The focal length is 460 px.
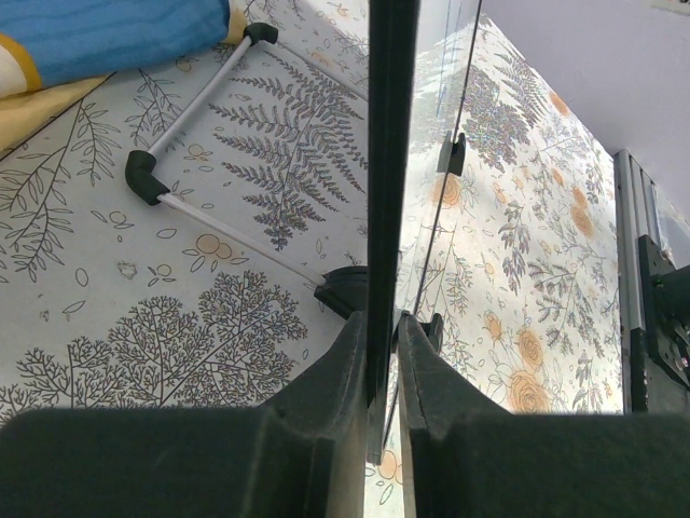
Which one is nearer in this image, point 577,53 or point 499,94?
point 499,94

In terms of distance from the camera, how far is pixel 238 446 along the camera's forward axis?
0.03m

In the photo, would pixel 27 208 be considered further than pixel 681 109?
No

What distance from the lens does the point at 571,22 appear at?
2.000ft

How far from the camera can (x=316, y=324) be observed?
23.1 centimetres

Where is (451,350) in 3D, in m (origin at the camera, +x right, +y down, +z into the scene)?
(0.064, 0.055, 0.274)

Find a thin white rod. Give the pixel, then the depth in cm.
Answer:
(195,105), 25.0 cm

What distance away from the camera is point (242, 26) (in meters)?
0.28

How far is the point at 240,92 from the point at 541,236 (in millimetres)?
282

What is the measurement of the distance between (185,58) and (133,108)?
0.169 feet

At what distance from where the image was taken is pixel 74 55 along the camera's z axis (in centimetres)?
20.0

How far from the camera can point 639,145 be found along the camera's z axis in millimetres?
679

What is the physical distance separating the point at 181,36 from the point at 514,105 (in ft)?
1.28

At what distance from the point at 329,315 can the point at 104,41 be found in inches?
6.22

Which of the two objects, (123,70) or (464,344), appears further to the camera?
(464,344)

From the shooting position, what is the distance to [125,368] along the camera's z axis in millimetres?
177

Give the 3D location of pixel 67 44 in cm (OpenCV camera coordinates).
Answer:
(-11.1, -8.6, 19.8)

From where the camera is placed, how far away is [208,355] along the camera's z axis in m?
0.20
